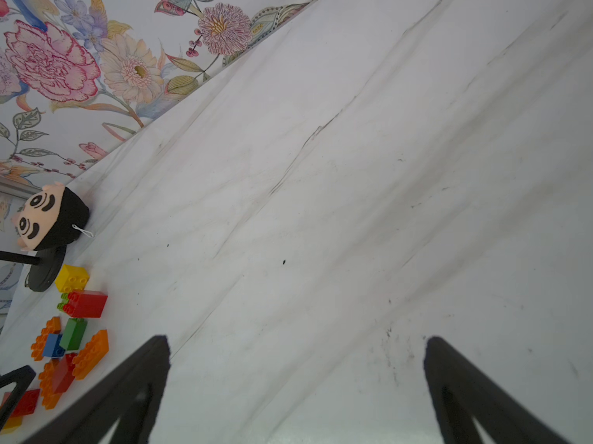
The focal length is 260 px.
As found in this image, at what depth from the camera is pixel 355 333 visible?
221mm

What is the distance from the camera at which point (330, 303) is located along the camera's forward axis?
0.239 metres

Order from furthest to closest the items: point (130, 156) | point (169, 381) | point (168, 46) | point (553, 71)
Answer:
point (130, 156) → point (168, 46) → point (169, 381) → point (553, 71)

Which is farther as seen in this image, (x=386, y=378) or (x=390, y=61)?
(x=390, y=61)

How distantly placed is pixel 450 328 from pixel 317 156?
19.5 cm

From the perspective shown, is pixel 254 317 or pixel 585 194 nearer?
pixel 585 194

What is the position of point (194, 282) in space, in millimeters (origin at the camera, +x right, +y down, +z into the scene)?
(-129, 71, 334)

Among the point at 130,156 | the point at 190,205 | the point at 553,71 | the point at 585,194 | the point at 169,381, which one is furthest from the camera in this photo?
the point at 130,156

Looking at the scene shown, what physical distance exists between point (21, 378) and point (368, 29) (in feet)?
1.738

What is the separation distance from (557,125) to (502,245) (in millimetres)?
94

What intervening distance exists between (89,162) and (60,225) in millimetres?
240

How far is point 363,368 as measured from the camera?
0.693 ft

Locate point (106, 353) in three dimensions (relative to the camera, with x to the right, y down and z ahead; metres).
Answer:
(-0.272, 0.175, 0.382)

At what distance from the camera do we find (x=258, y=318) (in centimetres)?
27.2

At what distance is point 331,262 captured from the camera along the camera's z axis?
24.9cm

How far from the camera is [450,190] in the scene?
215 millimetres

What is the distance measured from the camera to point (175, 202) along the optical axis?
404mm

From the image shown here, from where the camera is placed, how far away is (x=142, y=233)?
42.5cm

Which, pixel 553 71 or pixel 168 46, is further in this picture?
pixel 168 46

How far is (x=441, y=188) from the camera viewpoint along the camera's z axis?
219mm

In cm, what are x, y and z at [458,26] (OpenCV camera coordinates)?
(16.2, -18.4, 25.2)

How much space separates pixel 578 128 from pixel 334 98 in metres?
0.212

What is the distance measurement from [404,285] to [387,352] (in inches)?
1.96
